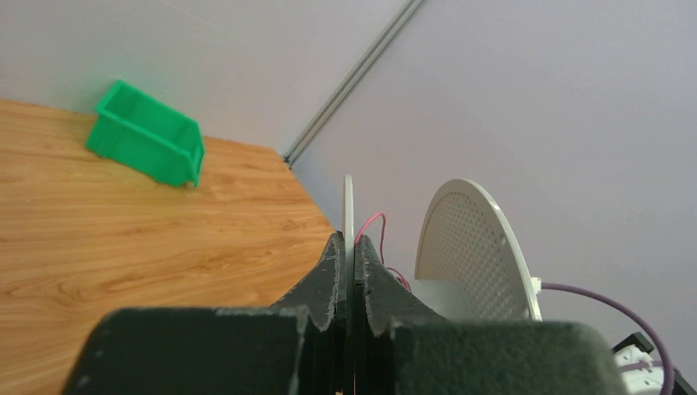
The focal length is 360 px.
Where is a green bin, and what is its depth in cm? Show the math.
Position in the image: (144, 135)
Edge pixels: (97, 112), (202, 159)
Span in the image = √((202 - 97)² + (159 - 112)²) = 115 px
Physical span ≈ 18.1 cm
Depth = focal length × physical span / span in the image = 360 × 18.1 / 115 = 56.7 cm
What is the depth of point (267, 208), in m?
0.770
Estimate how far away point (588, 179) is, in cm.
71.4
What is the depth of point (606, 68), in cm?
69.9
